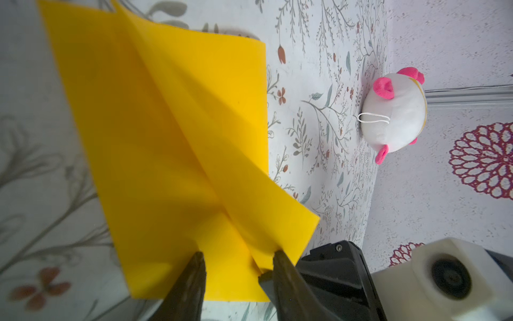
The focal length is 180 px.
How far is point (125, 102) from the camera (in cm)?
6.3
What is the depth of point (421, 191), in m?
0.593
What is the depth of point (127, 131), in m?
0.065
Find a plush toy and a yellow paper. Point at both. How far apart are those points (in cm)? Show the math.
Plush toy: pixel (392, 116), depth ≈ 27.0 cm
Yellow paper: pixel (180, 190), depth ≈ 8.1 cm
Offset in the image plane ≈ 26.7 cm
Depth offset = 27.0 − 8.1 = 18.9 cm
Straight-line distance = √(offset in the image plane² + depth offset²) = √(26.7² + 18.9²) = 32.7 cm
